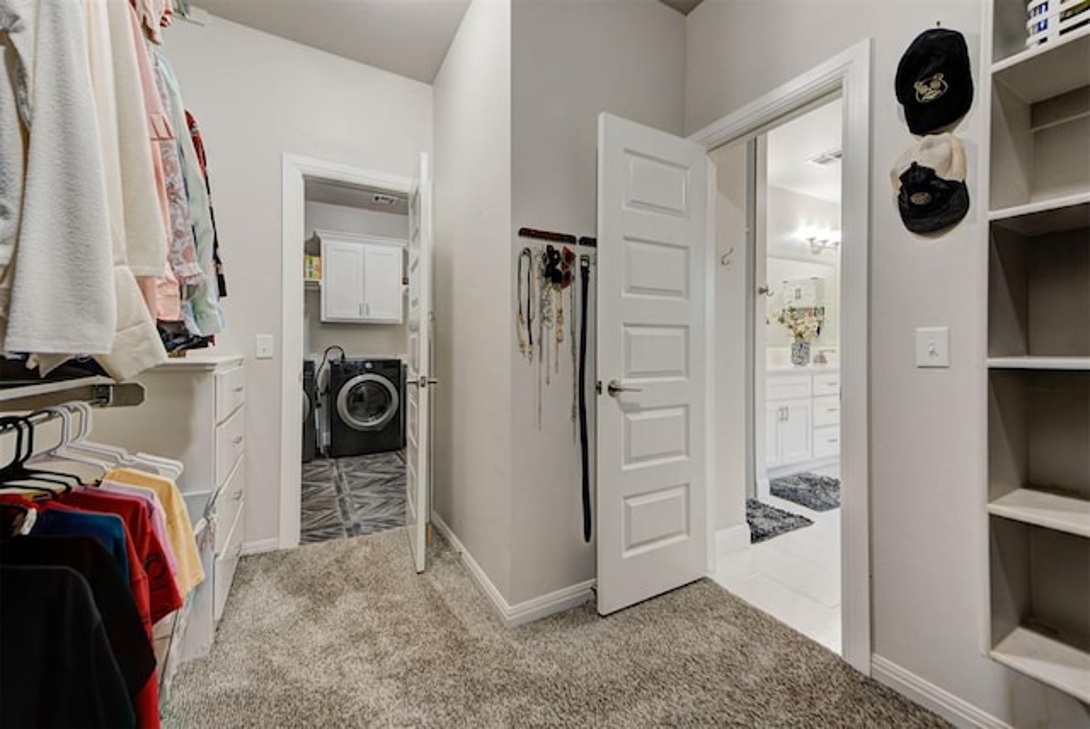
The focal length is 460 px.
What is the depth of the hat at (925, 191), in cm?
133.5
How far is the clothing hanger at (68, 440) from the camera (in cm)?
100.1
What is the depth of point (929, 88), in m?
1.316
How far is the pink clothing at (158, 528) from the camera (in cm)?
97.8
